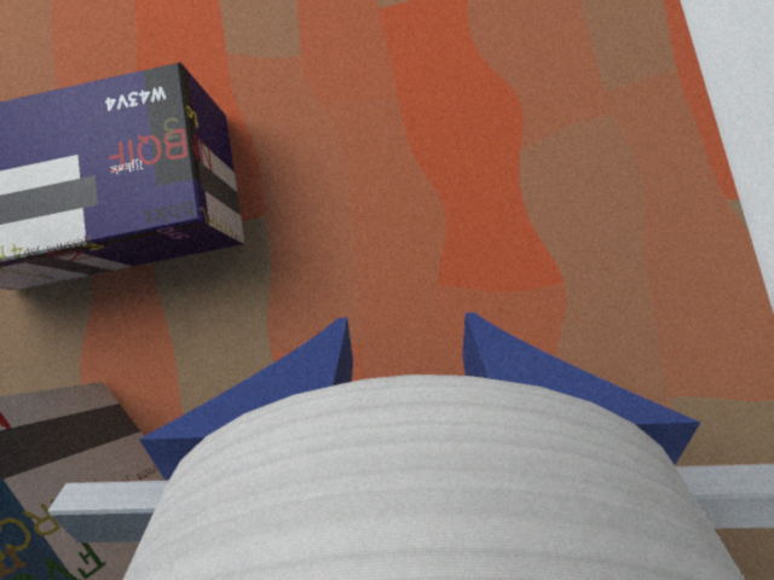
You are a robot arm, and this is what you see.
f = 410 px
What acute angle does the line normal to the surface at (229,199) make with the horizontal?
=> 0 degrees
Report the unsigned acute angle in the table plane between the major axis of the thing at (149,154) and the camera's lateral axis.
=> 10 degrees
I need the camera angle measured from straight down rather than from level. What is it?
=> 7 degrees
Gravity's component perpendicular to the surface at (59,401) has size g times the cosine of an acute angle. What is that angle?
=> 90 degrees
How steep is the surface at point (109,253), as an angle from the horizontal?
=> 90 degrees
